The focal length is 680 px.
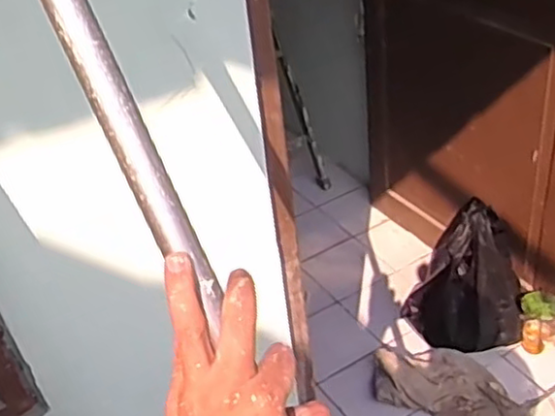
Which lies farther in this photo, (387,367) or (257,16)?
(387,367)

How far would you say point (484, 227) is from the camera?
155.4 centimetres

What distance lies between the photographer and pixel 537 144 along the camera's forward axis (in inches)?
59.98

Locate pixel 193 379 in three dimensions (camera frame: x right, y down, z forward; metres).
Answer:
(-0.047, 0.096, 0.382)

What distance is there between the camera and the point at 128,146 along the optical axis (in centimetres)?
38.5

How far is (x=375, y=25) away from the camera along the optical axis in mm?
1882

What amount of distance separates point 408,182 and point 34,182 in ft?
4.906

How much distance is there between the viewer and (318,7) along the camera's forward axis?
2256 mm

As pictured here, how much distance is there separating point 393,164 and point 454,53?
468 mm

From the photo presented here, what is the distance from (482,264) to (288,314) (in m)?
0.778

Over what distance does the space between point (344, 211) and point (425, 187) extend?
360mm

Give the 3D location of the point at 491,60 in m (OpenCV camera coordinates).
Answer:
(0.495, -0.340, 1.567)

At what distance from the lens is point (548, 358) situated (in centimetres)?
169.8

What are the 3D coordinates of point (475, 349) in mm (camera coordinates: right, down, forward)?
(506, 361, 1694)

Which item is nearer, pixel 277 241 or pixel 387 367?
pixel 277 241

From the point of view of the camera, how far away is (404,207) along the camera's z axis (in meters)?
2.091

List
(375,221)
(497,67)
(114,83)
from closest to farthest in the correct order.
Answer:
(114,83) < (497,67) < (375,221)

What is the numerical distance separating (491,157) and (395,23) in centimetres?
43.8

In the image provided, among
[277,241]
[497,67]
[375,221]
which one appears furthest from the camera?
[375,221]

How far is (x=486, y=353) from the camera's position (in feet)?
5.584

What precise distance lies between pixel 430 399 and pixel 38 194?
1155 mm

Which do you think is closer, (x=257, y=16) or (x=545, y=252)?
(x=257, y=16)

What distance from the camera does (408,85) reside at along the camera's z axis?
1874 mm
